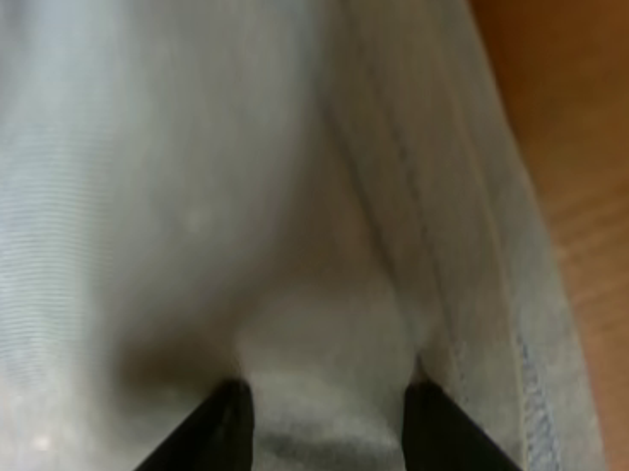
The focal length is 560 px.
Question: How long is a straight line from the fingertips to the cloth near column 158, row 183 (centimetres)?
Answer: 4.8 centimetres

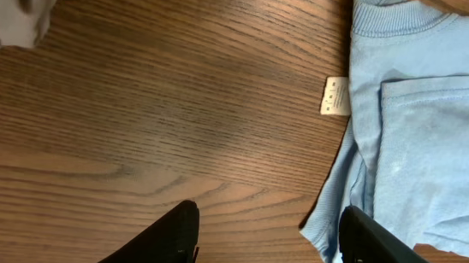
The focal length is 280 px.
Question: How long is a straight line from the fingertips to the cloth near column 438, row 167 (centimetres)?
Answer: 15.7 centimetres

